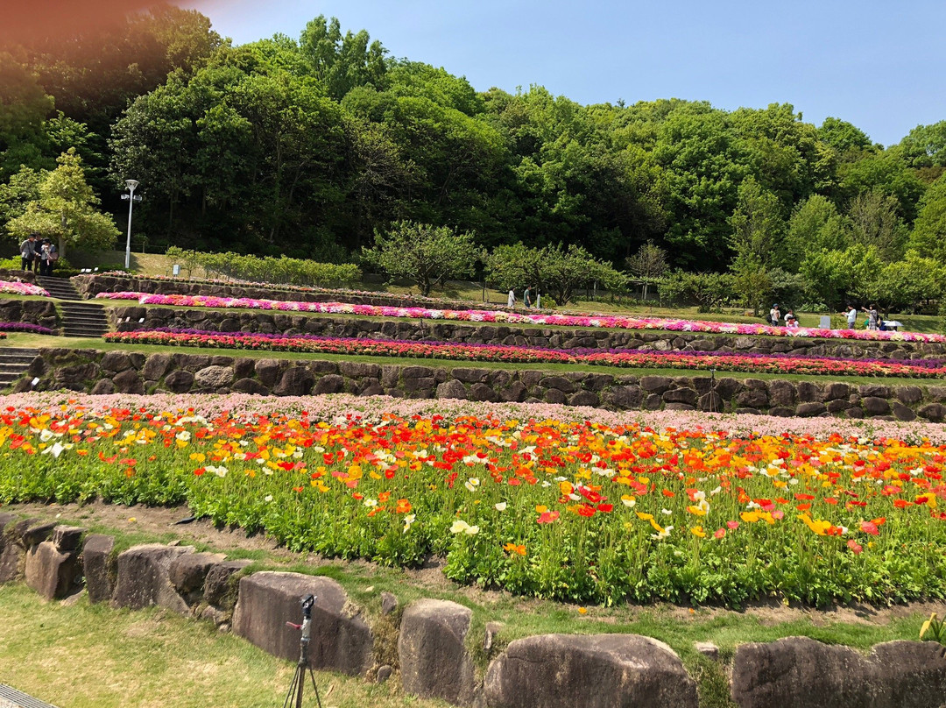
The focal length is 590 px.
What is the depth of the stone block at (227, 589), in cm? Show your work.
Edge pixels: (238, 559), (215, 606)
Physical size ≈ 28.8 cm
Size in the image = √((238 − 215)² + (606 − 559)²) = 52 px
Distance = focal length × physical size ÷ size in the image = 590 × 28.8 ÷ 52 = 326.8 cm
